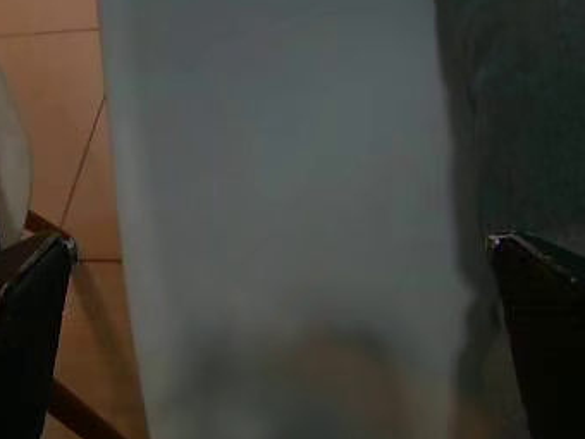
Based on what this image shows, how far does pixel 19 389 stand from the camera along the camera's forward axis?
0.08 meters

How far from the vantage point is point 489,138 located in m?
0.33

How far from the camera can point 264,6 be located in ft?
1.23

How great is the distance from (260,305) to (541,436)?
26.5 cm

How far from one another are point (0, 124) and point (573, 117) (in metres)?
0.36

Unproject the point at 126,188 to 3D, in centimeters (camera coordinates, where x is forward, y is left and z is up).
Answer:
(37.4, 9.0, 1.7)

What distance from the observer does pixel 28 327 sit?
88 millimetres

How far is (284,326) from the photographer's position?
13.89 inches

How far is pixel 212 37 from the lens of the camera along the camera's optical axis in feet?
1.20

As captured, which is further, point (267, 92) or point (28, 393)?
point (267, 92)

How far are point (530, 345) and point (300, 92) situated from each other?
305 millimetres

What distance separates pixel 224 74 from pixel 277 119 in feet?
0.13

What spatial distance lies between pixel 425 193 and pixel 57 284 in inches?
11.63

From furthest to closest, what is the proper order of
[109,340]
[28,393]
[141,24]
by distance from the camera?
[109,340], [141,24], [28,393]

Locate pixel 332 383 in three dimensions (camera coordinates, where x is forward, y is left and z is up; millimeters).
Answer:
(338, -18, -76)

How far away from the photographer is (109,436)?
28.27 inches

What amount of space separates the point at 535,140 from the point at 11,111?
1.165 feet

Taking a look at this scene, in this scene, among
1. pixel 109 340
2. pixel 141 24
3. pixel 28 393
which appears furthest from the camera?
pixel 109 340

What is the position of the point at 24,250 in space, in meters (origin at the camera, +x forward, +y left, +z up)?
(0.096, 0.037, -0.004)

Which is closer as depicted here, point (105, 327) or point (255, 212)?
point (255, 212)

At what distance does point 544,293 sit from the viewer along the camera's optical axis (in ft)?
0.32

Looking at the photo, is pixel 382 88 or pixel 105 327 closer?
pixel 382 88

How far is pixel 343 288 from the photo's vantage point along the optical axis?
0.36m
